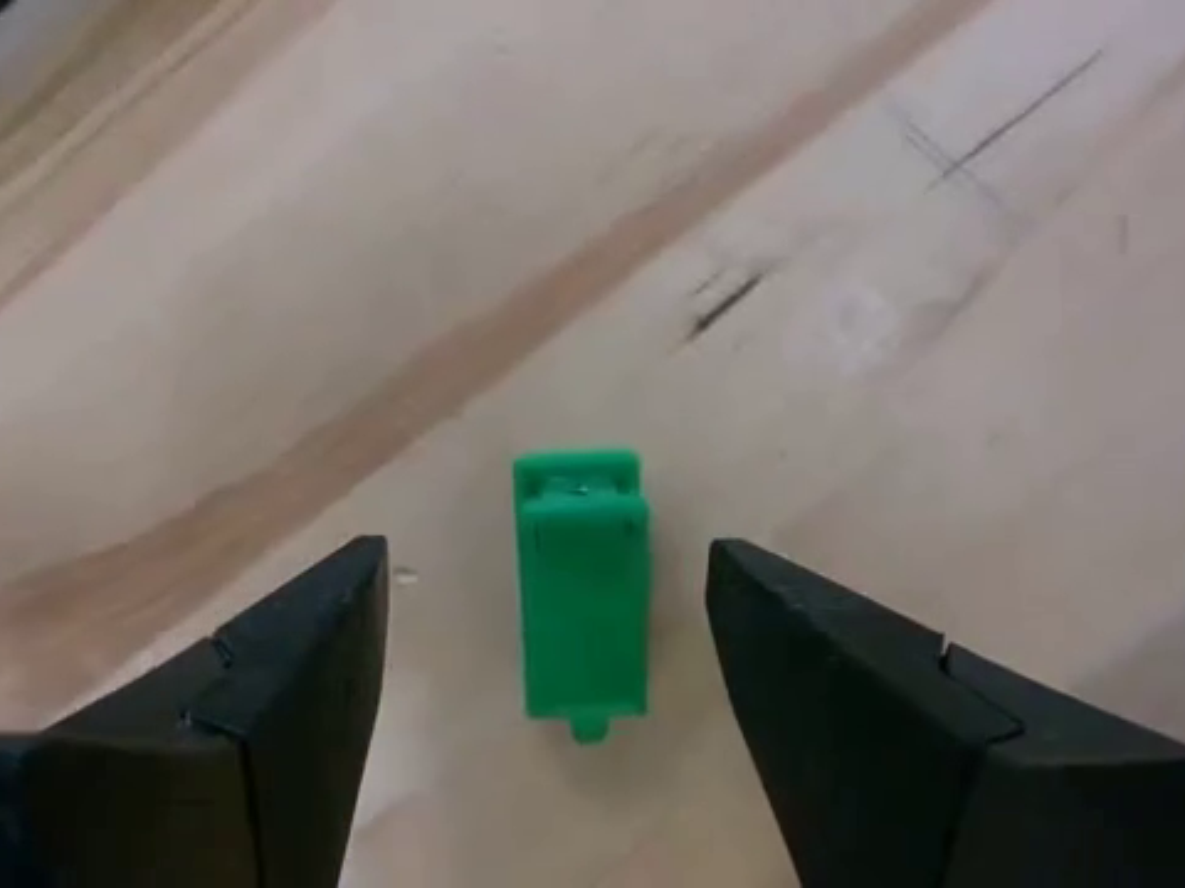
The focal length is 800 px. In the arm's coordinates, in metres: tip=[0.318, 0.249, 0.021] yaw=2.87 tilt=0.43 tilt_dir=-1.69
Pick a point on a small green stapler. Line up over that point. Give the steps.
Small green stapler: pixel (581, 585)
Going straight down, the gripper lands at: (551, 590)
Gap right in the picture ~ 0.004 m
Gap up in the picture ~ 0.000 m
Picture right, in the arm's axes = (cos(yaw), sin(yaw)) = (cos(2.87), sin(2.87)) = (-0.963, 0.268)
Picture up, in the arm's axes = (-sin(yaw), cos(yaw)) = (-0.268, -0.963)
Move = gap right * picture right + gap up * picture up = 0.004 * (-0.963, 0.268) + 0.000 * (-0.268, -0.963) = (-0.004, 0.001) m
Goal = tip + move = (0.318, 0.249) + (-0.004, 0.001) = (0.314, 0.250) m
Length of the move = sqrt((-0.004)**2 + 0.001**2) = 0.004 m
Lined up already (within 0.02 m)? 0.004 < 0.02, so yes
